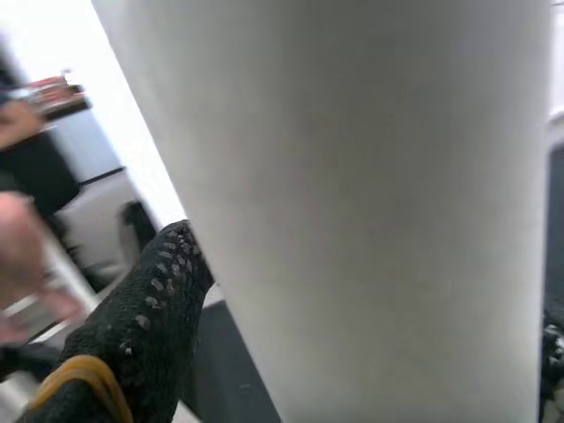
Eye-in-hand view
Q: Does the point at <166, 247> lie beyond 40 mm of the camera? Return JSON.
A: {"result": true}
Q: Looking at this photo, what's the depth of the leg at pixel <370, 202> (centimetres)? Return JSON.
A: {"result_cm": 4.6}
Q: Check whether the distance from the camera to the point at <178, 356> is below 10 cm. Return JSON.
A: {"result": true}
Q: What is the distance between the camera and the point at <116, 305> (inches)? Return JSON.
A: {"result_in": 2.4}
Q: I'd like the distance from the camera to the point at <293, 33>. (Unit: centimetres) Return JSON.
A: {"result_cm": 3.9}
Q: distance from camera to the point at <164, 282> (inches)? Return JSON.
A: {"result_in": 2.6}
